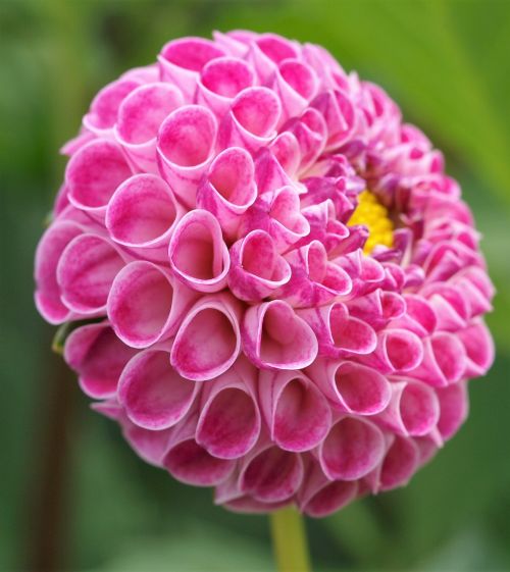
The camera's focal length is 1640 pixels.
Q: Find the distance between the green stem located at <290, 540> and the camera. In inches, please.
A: About 9.0 inches.
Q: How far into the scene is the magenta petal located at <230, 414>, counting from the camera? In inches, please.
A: About 8.2 inches.
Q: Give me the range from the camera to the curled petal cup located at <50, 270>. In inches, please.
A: About 8.4 inches.
